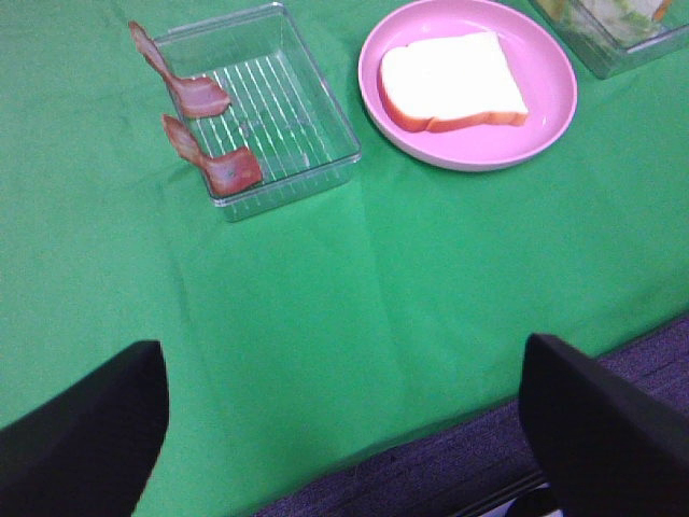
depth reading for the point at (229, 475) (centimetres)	37.9
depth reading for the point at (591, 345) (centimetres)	43.7
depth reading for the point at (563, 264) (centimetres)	46.5
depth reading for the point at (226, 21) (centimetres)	50.7
